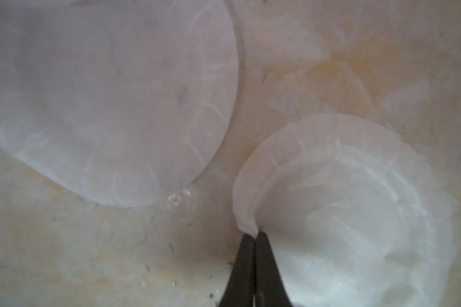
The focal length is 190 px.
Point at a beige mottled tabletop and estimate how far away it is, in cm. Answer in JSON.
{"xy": [66, 246], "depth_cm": 9.7}
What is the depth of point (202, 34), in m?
0.084
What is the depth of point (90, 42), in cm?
8.4
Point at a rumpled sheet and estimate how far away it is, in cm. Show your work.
Location: (360, 217)
Edges: (232, 210), (452, 210)
Apparent size = 452 - 232 = 220 px
Actual size ≈ 11.1 cm
Depth = focal length * actual size / apparent size = 190 * 11.1 / 220 = 9.6 cm
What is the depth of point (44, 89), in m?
0.087
